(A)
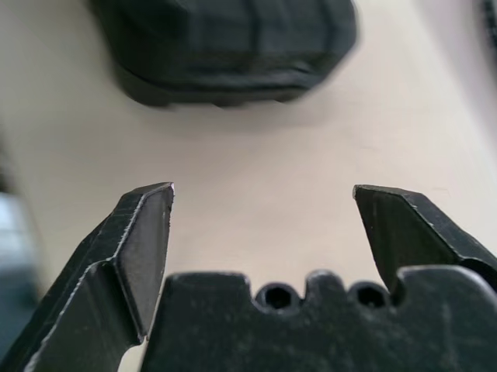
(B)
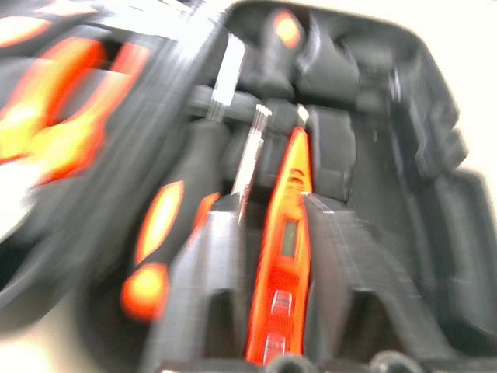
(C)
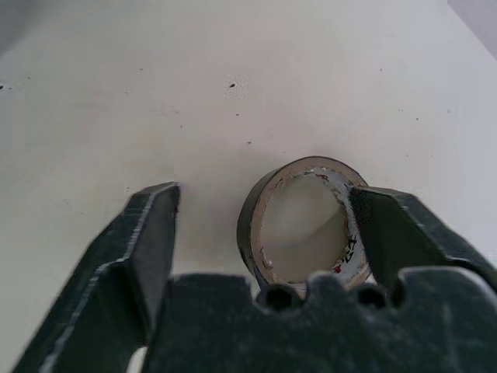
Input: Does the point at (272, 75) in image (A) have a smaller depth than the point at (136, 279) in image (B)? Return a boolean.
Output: false
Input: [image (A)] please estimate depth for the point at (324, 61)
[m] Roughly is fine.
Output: 0.17
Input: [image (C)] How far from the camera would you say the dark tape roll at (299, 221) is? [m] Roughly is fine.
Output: 0.12
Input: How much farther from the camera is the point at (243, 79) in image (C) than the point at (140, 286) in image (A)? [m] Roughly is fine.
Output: 0.05
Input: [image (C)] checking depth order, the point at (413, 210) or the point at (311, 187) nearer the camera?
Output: point at (413, 210)
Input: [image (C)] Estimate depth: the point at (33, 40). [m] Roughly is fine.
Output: 0.10
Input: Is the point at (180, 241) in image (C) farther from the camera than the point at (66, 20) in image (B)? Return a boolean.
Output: false
